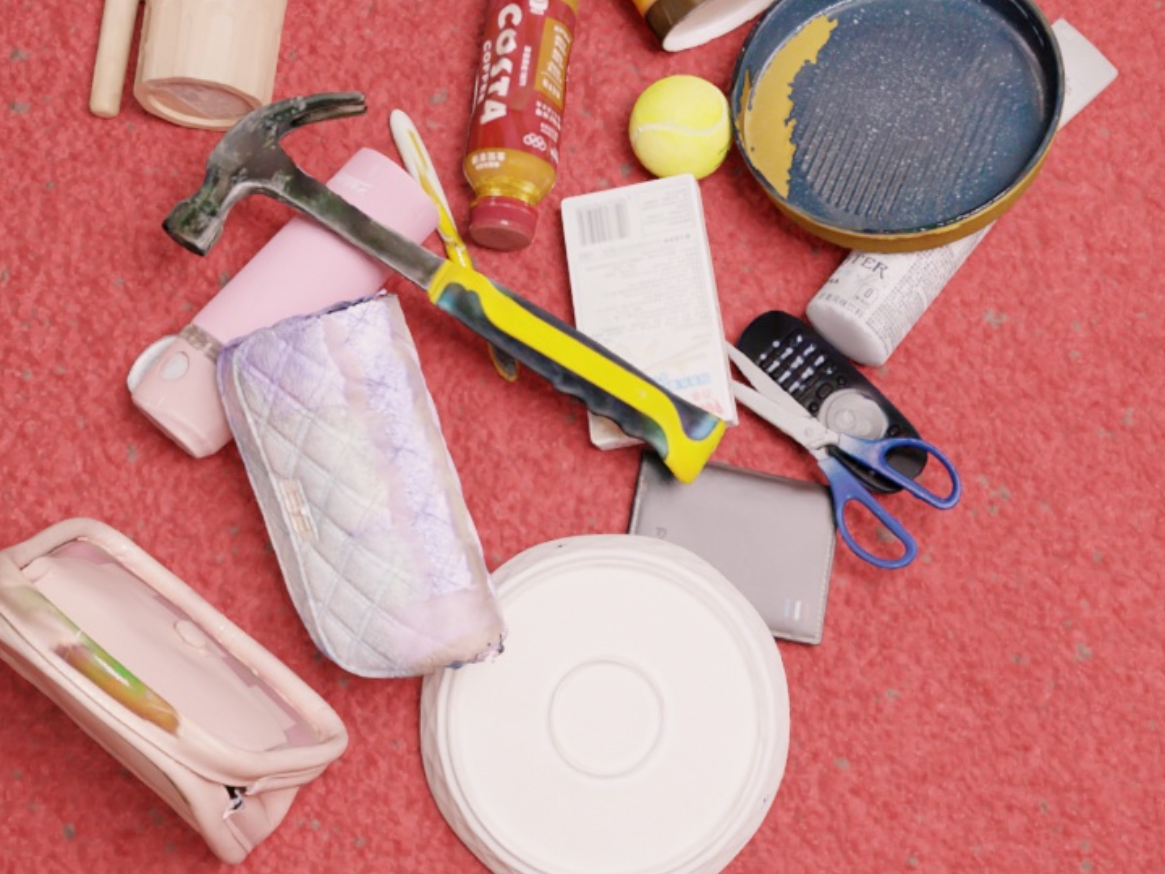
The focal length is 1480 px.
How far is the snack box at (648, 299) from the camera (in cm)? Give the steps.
Opposite edges: (686, 174), (728, 423)
Actual size across the view ≈ 15.2 cm
Apparent size = sqrt((728 - 686)^2 + (423 - 174)^2) = 253 px
Depth = focal length * actual size / apparent size = 1480 * 15.2 / 253 = 88.9 cm
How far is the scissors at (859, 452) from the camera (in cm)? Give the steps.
Opposite edges: (730, 385), (959, 501)
Actual size across the view ≈ 15.0 cm
Apparent size = sqrt((959 - 730)^2 + (501 - 385)^2) = 257 px
Depth = focal length * actual size / apparent size = 1480 * 15.0 / 257 = 86.4 cm
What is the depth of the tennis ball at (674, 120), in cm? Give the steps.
Opposite edges: (681, 74), (681, 174)
Actual size across the view ≈ 6.3 cm
Apparent size = 174 - 74 = 100 px
Depth = focal length * actual size / apparent size = 1480 * 6.3 / 100 = 93.2 cm
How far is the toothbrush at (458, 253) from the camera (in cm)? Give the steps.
Opposite edges: (395, 109), (511, 381)
Actual size across the view ≈ 18.1 cm
Apparent size = sqrt((511 - 395)^2 + (381 - 109)^2) = 296 px
Depth = focal length * actual size / apparent size = 1480 * 18.1 / 296 = 90.5 cm
